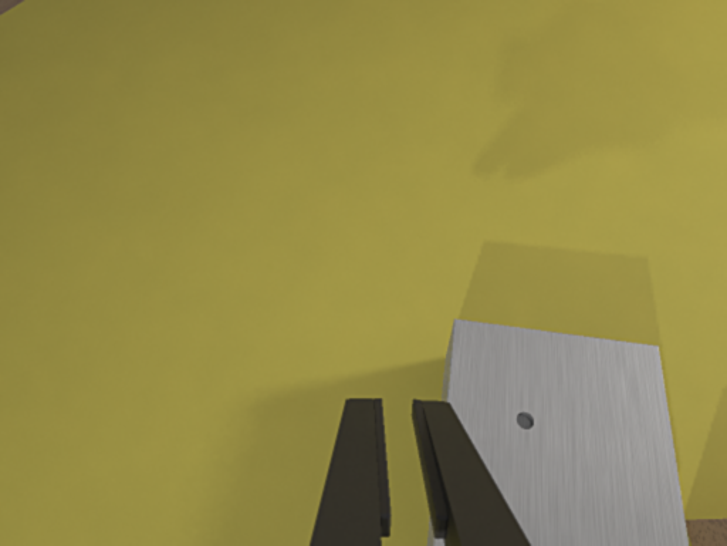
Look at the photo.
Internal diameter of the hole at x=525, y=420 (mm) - 6 millimeters
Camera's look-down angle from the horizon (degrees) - 59 deg
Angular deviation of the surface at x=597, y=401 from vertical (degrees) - 90 deg
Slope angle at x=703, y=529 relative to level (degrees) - 90 deg
